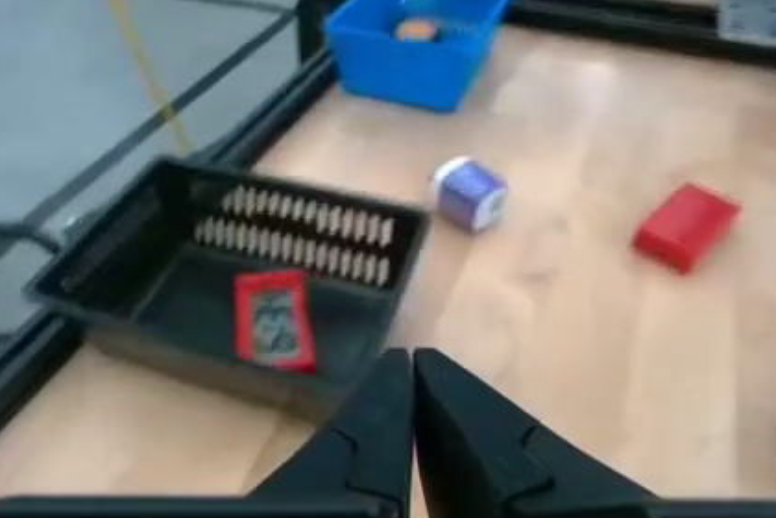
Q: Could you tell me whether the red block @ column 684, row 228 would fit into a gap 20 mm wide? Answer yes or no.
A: no
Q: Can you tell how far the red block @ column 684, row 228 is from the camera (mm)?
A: roughly 333 mm
